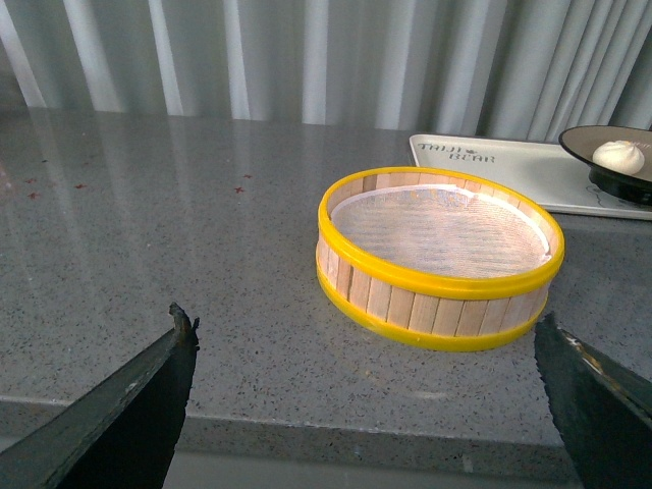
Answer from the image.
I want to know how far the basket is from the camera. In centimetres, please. 29.4
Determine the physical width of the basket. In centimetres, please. 18.3
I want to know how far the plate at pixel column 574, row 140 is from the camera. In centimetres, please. 60.6
